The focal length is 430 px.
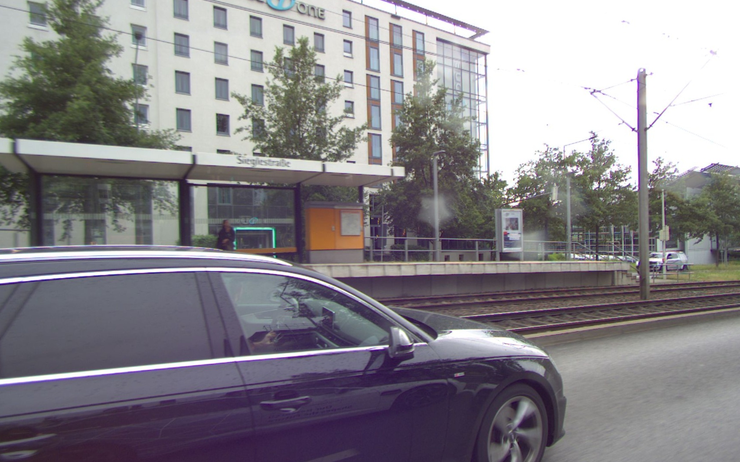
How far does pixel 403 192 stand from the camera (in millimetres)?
30689

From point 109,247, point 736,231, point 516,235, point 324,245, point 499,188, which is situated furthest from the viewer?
point 736,231

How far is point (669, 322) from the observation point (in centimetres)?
824

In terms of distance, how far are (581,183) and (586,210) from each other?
2.75 m

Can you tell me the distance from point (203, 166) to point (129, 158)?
5.79 feet

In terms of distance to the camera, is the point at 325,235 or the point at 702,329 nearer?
the point at 702,329

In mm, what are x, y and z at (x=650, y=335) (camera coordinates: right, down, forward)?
(4636, 1666, 7143)

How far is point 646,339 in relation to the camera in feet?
22.4

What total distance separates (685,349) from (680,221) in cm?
4744

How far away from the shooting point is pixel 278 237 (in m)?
35.7

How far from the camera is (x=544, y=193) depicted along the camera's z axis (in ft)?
116

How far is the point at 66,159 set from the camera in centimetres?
979

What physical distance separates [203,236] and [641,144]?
2469 centimetres

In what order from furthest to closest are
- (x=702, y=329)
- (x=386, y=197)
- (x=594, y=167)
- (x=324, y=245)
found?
(x=594, y=167) → (x=386, y=197) → (x=324, y=245) → (x=702, y=329)

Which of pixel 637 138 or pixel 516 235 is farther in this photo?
pixel 516 235

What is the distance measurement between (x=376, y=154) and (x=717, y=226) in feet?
138

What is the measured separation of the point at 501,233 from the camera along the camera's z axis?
19.2 meters

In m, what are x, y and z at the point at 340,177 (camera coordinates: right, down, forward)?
(-0.99, -1.71, 14.16)

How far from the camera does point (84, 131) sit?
18939 millimetres

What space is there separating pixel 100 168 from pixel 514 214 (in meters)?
16.2

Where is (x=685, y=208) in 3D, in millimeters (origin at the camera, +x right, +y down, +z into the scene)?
(33317, -2329, 46072)

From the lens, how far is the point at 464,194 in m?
38.1
